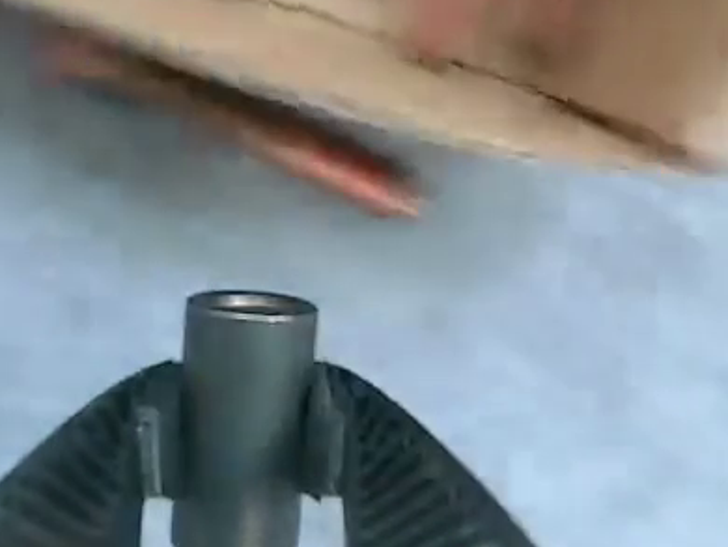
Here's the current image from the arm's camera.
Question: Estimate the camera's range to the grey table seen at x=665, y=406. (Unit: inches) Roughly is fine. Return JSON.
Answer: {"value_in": 7}

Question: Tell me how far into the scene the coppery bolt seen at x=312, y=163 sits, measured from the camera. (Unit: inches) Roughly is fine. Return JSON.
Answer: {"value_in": 6}

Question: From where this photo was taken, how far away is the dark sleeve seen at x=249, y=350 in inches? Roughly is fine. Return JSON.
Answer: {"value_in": 4}

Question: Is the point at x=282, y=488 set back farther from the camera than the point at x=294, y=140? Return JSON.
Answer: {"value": false}

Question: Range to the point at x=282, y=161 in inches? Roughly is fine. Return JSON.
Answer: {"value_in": 6}

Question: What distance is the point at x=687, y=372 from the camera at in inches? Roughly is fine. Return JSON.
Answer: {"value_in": 7}

